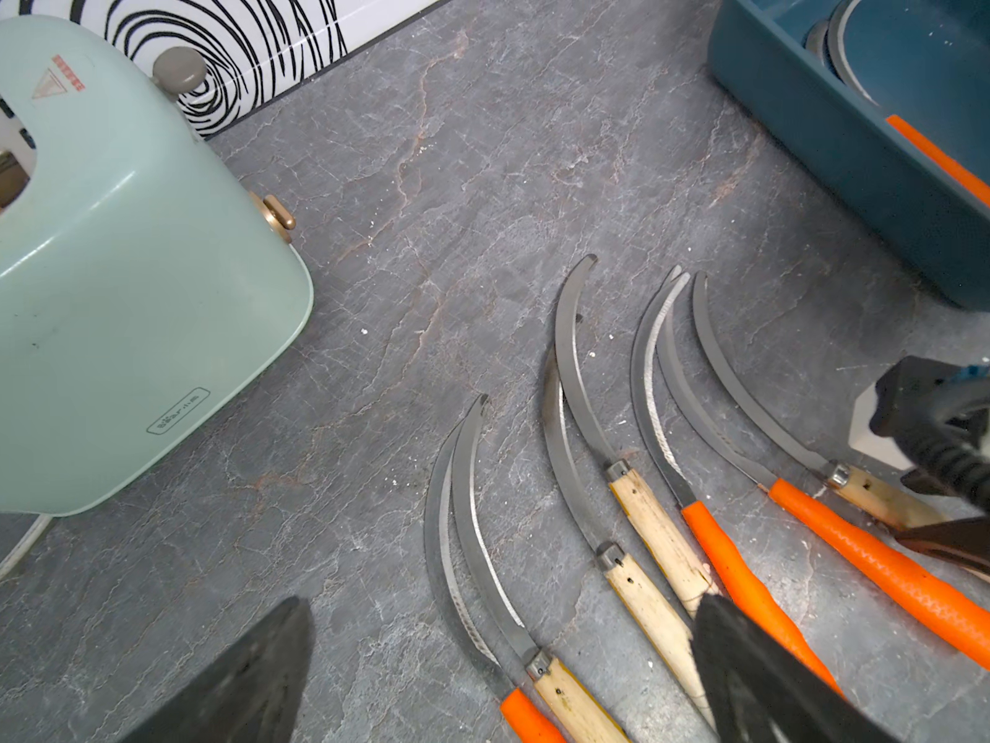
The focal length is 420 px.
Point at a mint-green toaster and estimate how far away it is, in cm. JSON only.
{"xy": [111, 308], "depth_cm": 19.3}
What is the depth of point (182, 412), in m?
0.266
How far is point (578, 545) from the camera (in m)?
0.279
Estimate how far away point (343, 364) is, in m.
0.316
